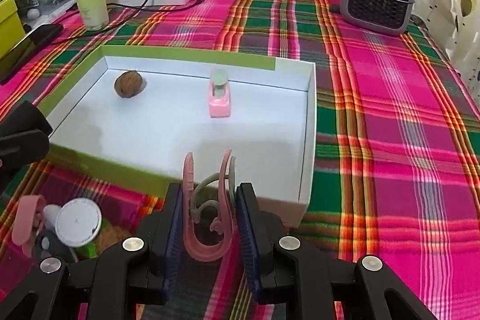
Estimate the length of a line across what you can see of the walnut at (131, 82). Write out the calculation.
Actual size ≈ 3.0 cm
Edge pixels: (115, 91), (141, 78)
Size in the image = √((141 - 115)² + (91 - 78)²) = 29 px
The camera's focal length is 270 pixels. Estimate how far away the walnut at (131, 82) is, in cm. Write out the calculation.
Depth = focal length × actual size / size in the image = 270 × 3.0 / 29 = 27.9 cm
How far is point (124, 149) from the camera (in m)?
0.231
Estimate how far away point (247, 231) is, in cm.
8.7
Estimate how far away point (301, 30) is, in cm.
36.1
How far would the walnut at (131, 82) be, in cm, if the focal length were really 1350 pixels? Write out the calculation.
Depth = focal length × actual size / size in the image = 1350 × 3.0 / 29 = 139.7 cm
